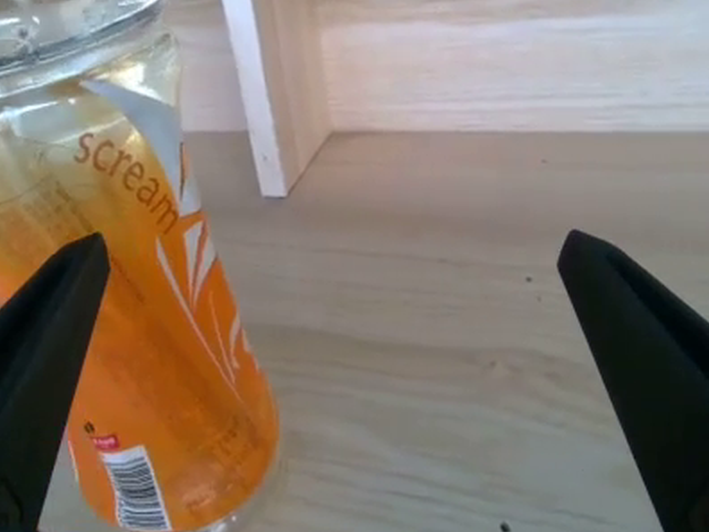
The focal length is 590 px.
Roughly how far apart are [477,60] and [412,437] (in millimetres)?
279

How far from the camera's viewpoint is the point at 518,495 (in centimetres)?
19.5

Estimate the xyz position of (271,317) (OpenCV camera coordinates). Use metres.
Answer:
(-0.040, 0.025, 0.278)

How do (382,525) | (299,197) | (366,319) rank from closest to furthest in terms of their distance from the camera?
(382,525), (366,319), (299,197)

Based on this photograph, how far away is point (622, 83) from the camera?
15.18 inches

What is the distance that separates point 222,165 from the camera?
0.422 m

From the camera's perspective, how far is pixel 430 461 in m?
0.208

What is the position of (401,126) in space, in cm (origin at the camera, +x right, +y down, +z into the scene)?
(3.5, -10.3, 44.2)

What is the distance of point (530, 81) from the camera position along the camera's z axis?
400mm

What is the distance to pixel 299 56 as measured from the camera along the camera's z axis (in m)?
0.385

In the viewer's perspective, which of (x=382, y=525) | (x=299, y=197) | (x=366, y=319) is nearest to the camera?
(x=382, y=525)

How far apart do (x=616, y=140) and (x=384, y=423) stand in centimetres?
26.7

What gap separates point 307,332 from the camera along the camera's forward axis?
0.268m

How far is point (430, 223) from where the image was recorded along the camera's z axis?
334mm

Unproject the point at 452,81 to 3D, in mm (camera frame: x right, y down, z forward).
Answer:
(67, -127, 414)

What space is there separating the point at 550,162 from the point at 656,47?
88mm

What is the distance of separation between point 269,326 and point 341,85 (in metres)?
0.231

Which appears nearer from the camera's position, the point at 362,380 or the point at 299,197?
the point at 362,380

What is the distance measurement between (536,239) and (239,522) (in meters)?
0.203

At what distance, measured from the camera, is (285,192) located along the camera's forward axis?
37.4cm

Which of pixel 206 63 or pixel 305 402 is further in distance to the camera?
pixel 206 63

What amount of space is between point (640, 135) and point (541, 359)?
0.722 ft

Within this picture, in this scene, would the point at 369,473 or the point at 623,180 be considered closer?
the point at 369,473
